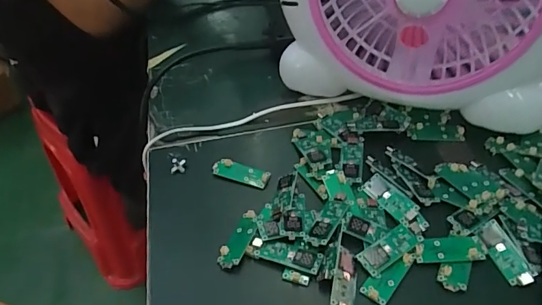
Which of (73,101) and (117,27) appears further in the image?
(73,101)

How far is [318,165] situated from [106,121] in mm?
597

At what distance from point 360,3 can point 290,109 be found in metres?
0.14

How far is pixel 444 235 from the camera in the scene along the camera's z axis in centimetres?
32.2

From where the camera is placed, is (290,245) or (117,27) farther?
(117,27)

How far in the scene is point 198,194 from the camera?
37.8 cm

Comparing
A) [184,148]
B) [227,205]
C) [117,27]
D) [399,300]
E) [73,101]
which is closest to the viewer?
[399,300]

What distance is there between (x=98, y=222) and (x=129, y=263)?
0.13 meters

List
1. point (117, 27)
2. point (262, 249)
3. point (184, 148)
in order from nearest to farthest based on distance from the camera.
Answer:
point (262, 249) → point (184, 148) → point (117, 27)

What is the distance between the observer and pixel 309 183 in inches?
14.60

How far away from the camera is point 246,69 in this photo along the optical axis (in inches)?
19.64

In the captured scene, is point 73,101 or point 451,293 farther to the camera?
point 73,101

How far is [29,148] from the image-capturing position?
5.047 feet

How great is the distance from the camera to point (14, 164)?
158.3 cm

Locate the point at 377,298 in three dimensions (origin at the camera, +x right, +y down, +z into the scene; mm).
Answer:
(71, 97, 293)

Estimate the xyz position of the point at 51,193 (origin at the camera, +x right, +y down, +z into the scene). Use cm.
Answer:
(-77.7, 14.6, 156.1)

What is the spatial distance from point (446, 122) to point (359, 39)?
118 mm

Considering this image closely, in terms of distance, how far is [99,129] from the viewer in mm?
860

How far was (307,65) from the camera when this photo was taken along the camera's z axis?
426 mm

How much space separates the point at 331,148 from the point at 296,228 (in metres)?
0.10

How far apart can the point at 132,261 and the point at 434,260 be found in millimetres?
901

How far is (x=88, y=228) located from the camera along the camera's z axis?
109.3 cm

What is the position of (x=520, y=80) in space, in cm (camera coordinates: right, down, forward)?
(20.2, -5.9, 35.8)
